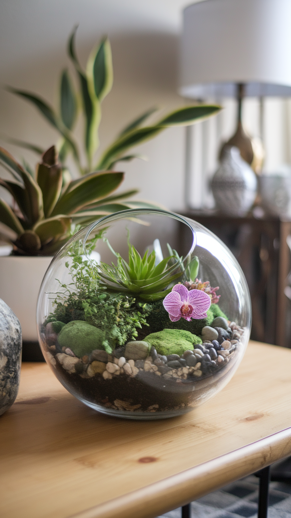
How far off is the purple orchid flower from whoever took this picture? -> 28.7 inches
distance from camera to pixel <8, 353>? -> 31.2 inches
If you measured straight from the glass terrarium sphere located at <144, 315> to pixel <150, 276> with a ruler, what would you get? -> 2.0 inches
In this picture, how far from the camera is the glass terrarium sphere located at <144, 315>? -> 28.7 inches
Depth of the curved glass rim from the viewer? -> 31.7 inches
